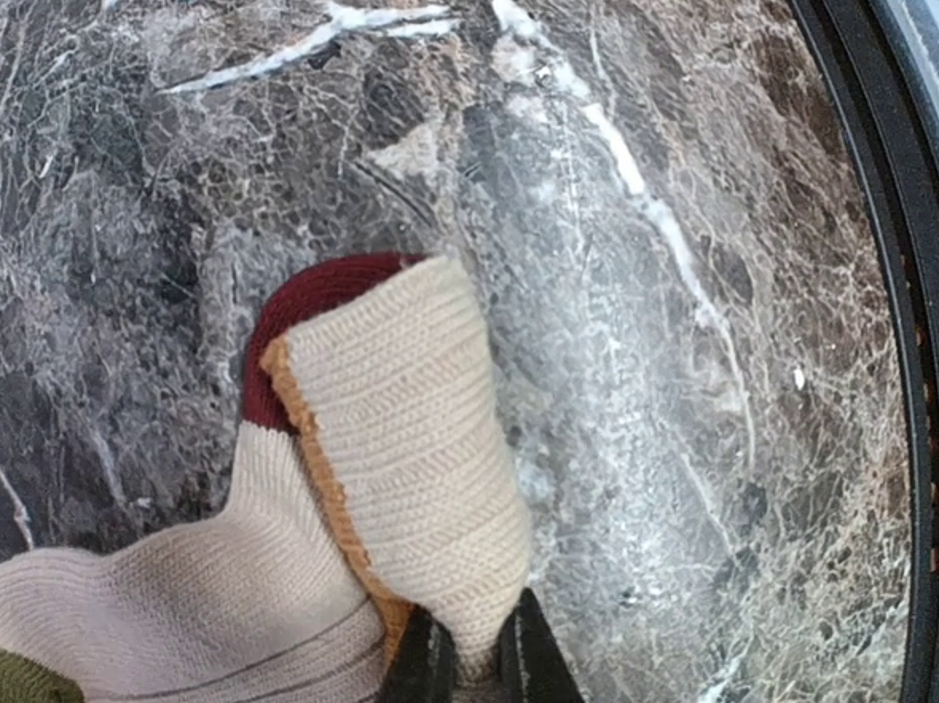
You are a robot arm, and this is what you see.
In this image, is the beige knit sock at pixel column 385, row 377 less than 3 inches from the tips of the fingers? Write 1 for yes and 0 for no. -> 1
